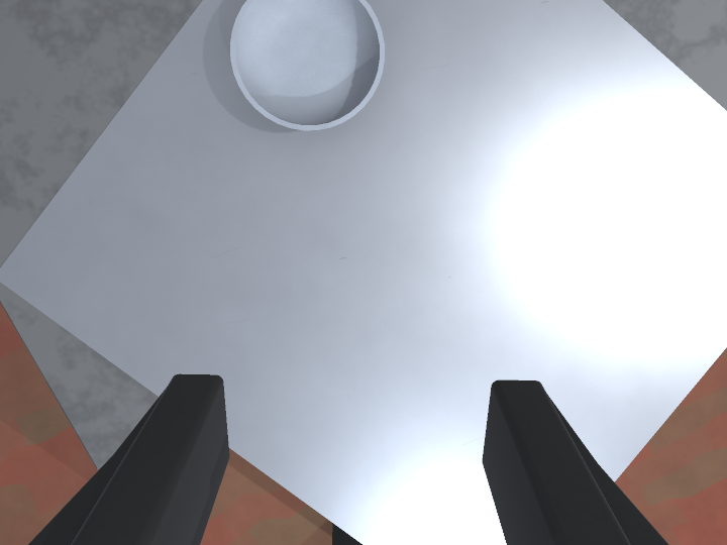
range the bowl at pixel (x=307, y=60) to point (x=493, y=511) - 13 inches.
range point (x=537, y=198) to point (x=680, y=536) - 39 inches.
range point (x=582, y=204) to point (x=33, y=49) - 14 inches.
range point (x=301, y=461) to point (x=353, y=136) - 8 inches.
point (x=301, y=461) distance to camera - 14 inches.
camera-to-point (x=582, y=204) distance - 14 inches.
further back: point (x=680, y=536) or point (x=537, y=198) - Point (x=680, y=536).
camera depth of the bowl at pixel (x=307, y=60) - 13 inches.
